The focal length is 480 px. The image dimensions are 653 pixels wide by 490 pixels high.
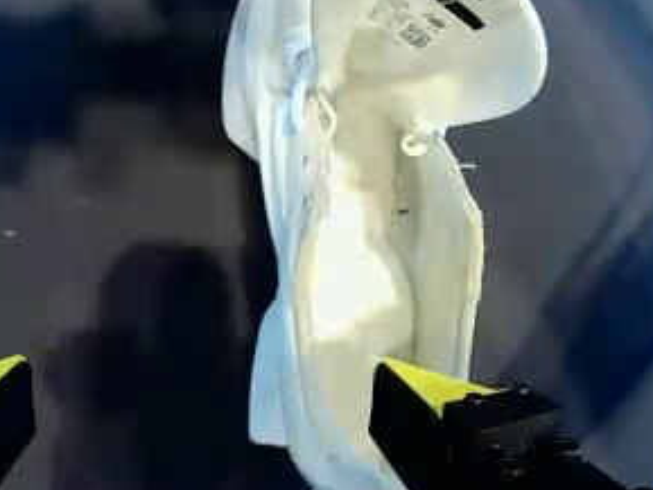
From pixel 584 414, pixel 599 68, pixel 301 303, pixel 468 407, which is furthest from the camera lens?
pixel 599 68

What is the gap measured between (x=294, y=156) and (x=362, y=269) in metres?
0.090

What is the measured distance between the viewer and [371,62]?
0.173m

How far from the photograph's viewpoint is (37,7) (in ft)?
0.793

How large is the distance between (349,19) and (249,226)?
0.452ft

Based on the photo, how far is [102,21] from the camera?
0.823 ft

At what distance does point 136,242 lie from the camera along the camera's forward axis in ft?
0.796

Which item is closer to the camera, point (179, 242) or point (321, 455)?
point (321, 455)

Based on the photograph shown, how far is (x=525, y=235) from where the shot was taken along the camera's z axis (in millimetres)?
294

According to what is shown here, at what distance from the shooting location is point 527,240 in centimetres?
29.4

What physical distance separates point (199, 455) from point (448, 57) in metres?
0.225

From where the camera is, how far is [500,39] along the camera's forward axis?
128 mm

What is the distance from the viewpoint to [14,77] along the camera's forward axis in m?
0.235

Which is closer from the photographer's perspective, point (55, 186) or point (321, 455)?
point (321, 455)

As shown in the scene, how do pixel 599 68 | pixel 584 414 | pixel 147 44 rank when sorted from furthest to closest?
pixel 599 68
pixel 584 414
pixel 147 44

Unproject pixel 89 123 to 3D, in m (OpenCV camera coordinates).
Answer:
(-0.135, -0.069, 0.243)

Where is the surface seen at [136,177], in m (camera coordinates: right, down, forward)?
(-0.104, -0.037, 0.246)

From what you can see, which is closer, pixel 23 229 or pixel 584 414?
pixel 23 229

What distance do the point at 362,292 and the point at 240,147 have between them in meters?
0.102

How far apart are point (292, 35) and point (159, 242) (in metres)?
0.129

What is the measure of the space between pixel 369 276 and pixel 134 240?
126 millimetres

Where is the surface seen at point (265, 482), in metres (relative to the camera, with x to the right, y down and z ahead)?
(-0.027, 0.133, 0.244)

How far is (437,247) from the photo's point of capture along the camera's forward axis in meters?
0.205
